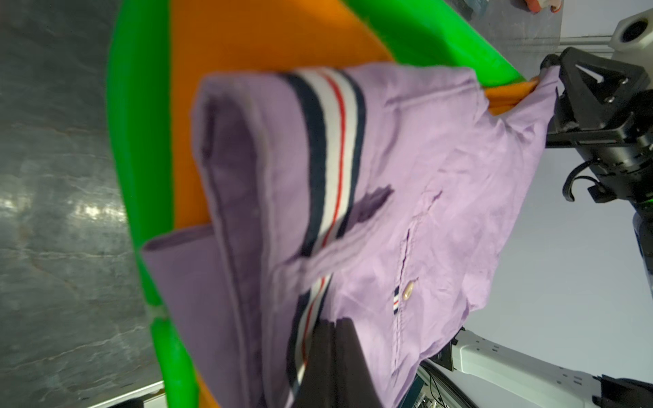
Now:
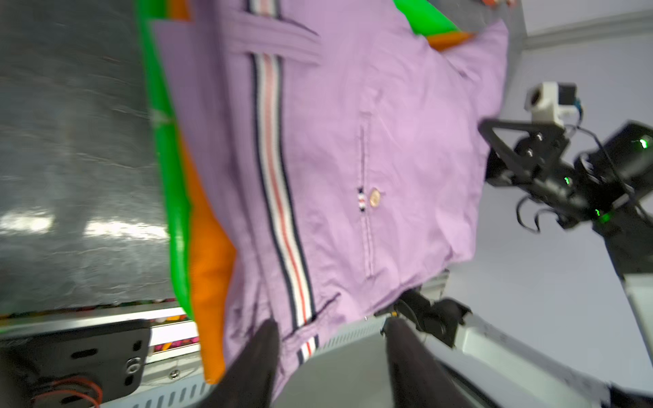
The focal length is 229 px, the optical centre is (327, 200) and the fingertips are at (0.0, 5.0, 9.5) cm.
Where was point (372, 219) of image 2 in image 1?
[403, 314]
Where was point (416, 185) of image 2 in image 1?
[449, 259]
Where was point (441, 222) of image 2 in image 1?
[466, 286]
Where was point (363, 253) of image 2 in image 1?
[391, 356]
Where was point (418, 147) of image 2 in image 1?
[458, 220]
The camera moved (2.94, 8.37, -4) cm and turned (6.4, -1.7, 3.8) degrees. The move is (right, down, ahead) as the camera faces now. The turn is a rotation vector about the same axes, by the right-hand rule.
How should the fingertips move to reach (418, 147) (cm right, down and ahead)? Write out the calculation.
Match in image 1: (458, 220)
Lens distortion: small
Corrected for the turn = (458, 220) rotated by (-6.4, 1.7, -3.8) degrees = (471, 237)
Disparity in y = 237 - 147 = 90 px
Pixels from centre = 237 - 200 = 37 px
Depth = (focal length * move down - pixels from centre * move ahead) / disparity = (229 * 8.37 - 37 * (-4)) / 90 = (1916.73 - (-148)) / 90 = 2064.73 / 90 = 22.9 cm
Right of the camera ~ 9.2 cm
Down from the camera ~ -5.0 cm
Offset = (right, down, depth) - fingertips = (9.2, -5.0, 22.9) - (0.0, 5.0, 9.5) = (9.2, -10.0, 13.4) cm
Would the fingertips close on that exact spot? no
